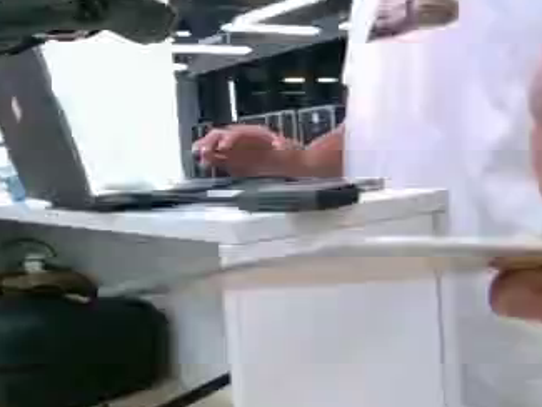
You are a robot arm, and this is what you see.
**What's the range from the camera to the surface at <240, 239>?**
roughly 43.0 centimetres

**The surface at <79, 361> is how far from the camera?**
roughly 82.3 centimetres

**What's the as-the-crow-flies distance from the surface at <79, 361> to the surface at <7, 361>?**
roughly 7.9 centimetres

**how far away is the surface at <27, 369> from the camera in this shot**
roughly 79.6 centimetres

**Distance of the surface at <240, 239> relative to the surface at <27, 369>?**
roughly 47.5 centimetres

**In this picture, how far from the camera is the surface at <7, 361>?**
roughly 79.2 centimetres

